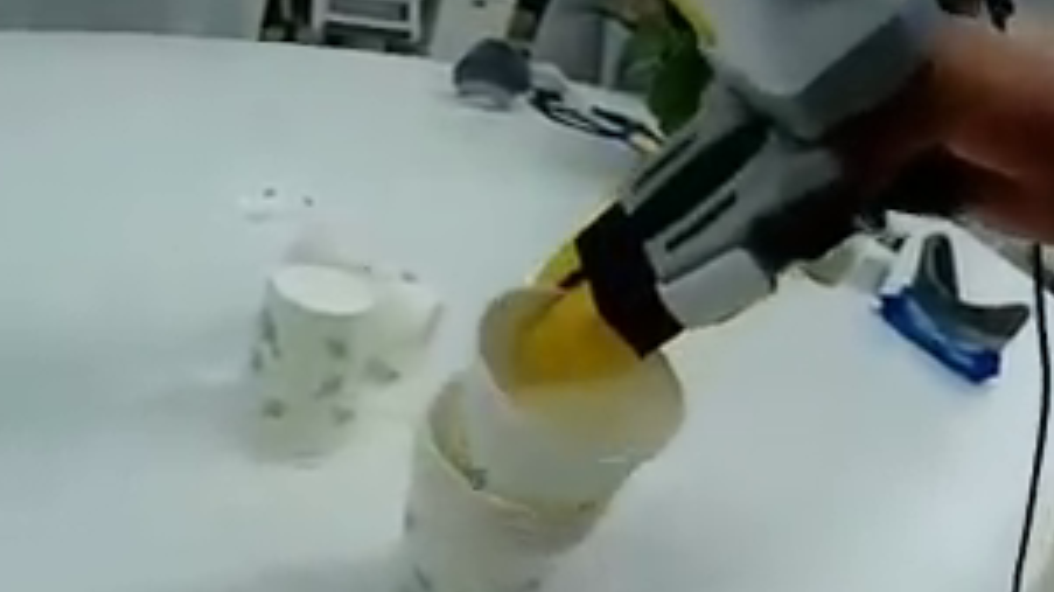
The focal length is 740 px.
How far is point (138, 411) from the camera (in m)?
0.361
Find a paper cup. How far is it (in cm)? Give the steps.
Position in the image: (320, 306)
Opposite edges: (290, 457), (322, 267)
Size in pixels = √((322 − 290)² + (457 − 267)²) = 193 px
Actual size ≈ 9.4 cm
Depth = focal length × actual size ÷ size in pixels = 740 × 9.4 ÷ 193 = 36.0 cm
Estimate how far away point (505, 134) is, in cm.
97.2
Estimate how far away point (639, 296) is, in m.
0.224
